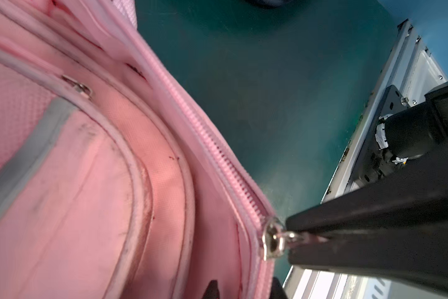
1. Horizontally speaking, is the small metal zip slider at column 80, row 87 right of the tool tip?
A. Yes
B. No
B. No
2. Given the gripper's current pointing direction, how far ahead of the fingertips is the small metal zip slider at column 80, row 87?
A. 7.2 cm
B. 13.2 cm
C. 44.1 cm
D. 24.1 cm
A. 7.2 cm
